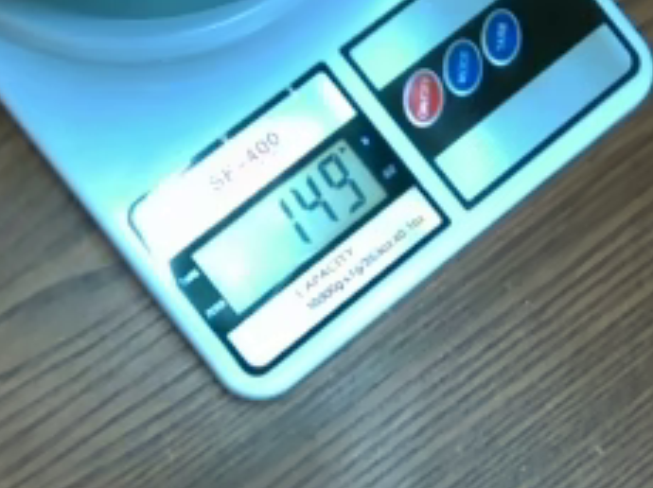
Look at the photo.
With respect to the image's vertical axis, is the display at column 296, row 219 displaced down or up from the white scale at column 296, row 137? Down.
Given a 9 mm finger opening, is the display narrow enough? No.
